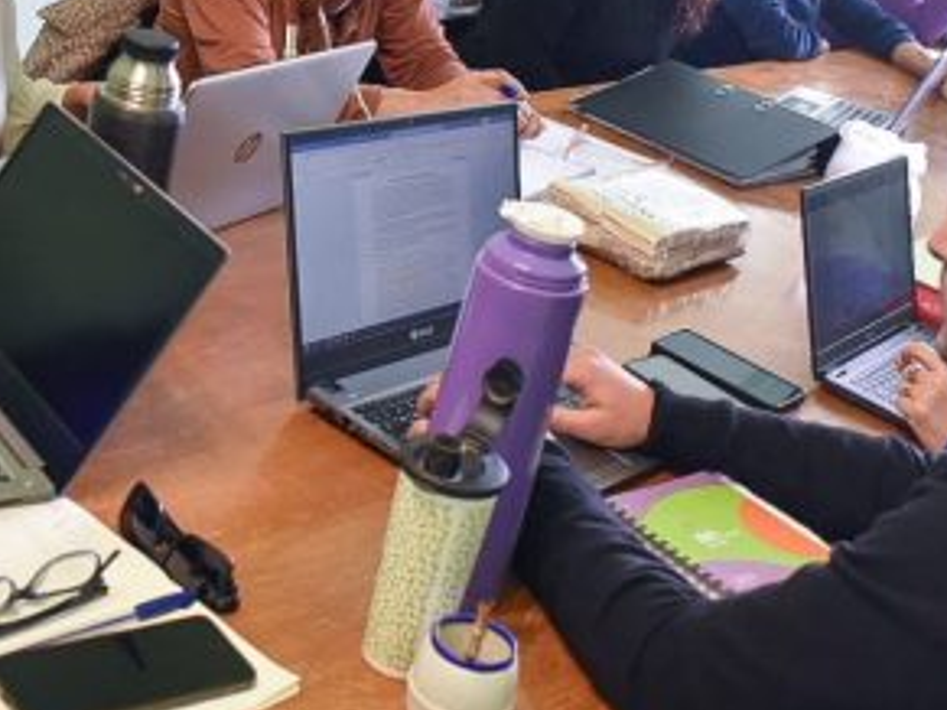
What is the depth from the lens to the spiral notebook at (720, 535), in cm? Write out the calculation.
Edges: (614, 497), (828, 551)
True size across the line of sight ≈ 20.8 cm
Apparent size = √((828 - 614)² + (551 - 497)²) = 221 px
Focal length ≈ 1470 px
Depth = focal length × true size / apparent size = 1470 × 20.8 / 221 = 138.4 cm
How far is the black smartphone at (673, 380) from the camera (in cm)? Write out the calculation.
Edges: (625, 361), (734, 400)
True size across the line of sight ≈ 13.7 cm
Apparent size = √((734 - 625)² + (400 - 361)²) = 116 px
Depth = focal length × true size / apparent size = 1470 × 13.7 / 116 = 173.6 cm
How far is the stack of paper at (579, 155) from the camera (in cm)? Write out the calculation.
Edges: (521, 194), (651, 159)
True size across the line of sight ≈ 21.7 cm
Apparent size = √((651 - 521)² + (194 - 159)²) = 135 px
Depth = focal length × true size / apparent size = 1470 × 21.7 / 135 = 236.3 cm
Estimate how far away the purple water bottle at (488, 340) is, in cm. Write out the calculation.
Edges: (578, 216), (465, 608)
True size across the line of sight ≈ 30.8 cm
Apparent size = √((578 - 465)² + (608 - 216)²) = 408 px
Depth = focal length × true size / apparent size = 1470 × 30.8 / 408 = 111.0 cm
